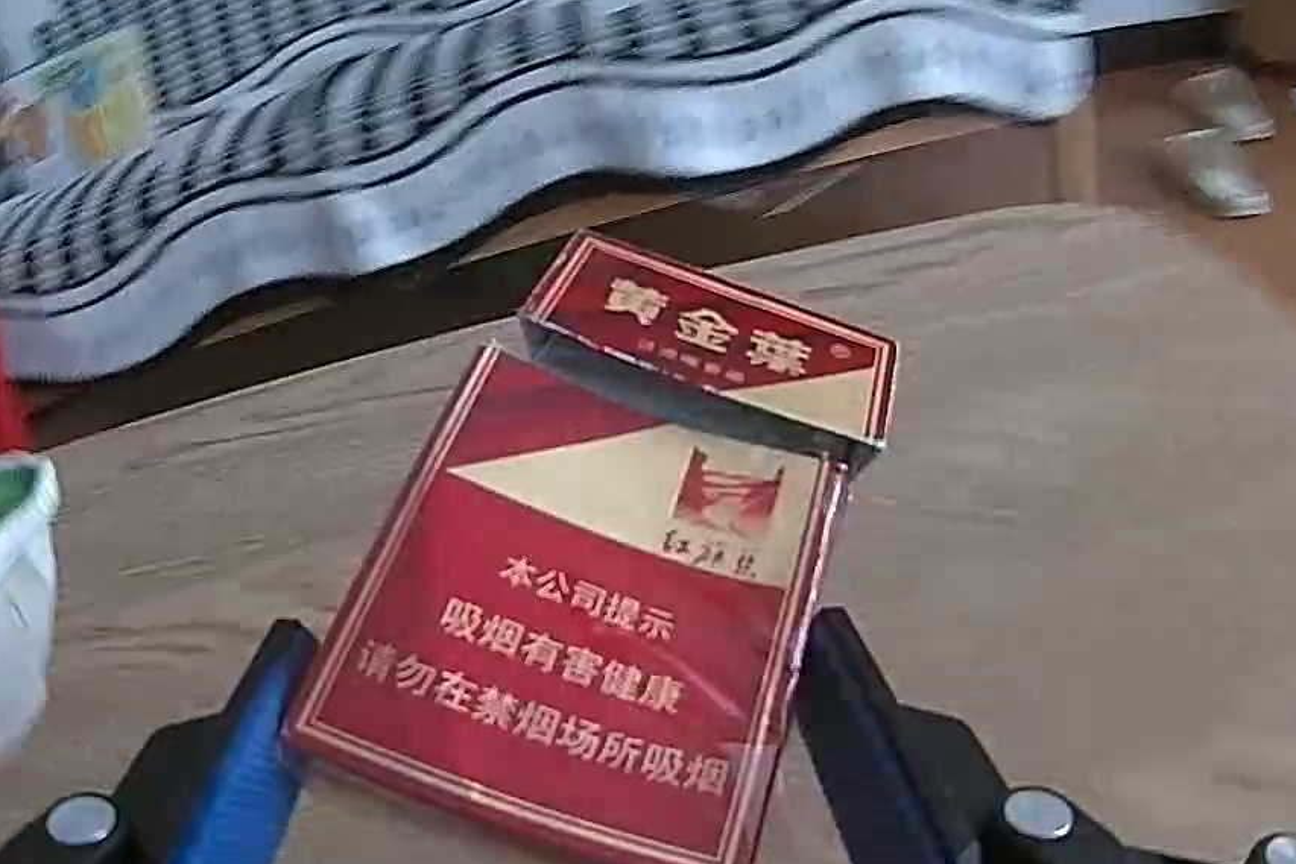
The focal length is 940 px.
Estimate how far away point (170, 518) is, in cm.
48.7
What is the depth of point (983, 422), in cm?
37.0
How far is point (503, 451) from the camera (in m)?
0.12
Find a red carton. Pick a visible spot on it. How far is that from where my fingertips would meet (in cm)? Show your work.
Where the fingertips would meet: at (567, 665), depth ≈ 12.9 cm
Red carton: at (559, 649), depth ≈ 10.8 cm
Forward = object depth − fingertip depth = 10.8 − 12.9 = -2.1 cm
Right of the fingertips ≈ -0.1 cm
Down from the fingertips ≈ -0.8 cm
Distance = √(forward² + right² + down²) = √((-2.1)² + (-0.1)² + (-0.8)²) = 2.2 cm
